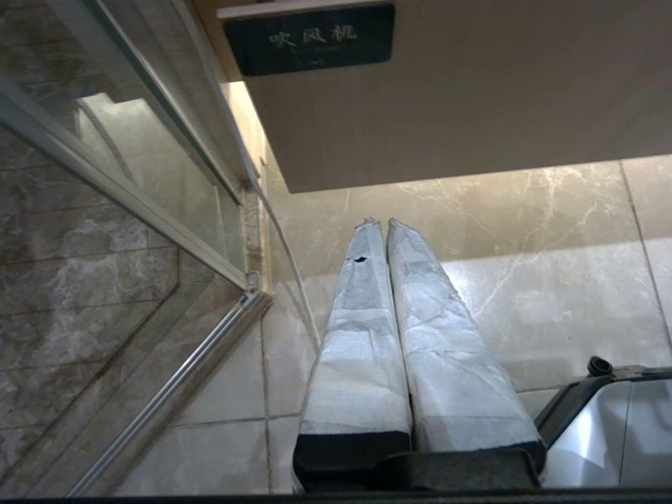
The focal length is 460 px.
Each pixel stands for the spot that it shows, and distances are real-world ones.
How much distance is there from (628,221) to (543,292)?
0.137 meters

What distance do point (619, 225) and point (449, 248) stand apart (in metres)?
0.204

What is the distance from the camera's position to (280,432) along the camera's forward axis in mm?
493

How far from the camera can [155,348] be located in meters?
0.495

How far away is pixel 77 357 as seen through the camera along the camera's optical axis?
494mm

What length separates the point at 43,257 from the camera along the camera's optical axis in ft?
1.722

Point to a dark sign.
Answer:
[310,36]

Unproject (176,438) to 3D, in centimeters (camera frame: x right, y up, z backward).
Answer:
(-17.5, -20.2, -48.7)

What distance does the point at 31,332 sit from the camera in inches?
19.68

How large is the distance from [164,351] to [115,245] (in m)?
0.142

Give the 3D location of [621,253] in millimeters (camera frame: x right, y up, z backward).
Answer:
(331, -1, -523)

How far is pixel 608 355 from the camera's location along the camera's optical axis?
498 millimetres

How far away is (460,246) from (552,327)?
0.450ft

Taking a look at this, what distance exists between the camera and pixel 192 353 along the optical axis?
0.490m

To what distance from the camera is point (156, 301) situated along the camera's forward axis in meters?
0.516
